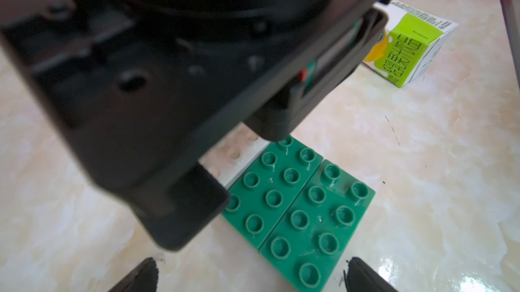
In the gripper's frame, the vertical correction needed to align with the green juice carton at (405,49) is 0.085 m up.
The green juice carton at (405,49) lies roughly 0.203 m from the fingertips.
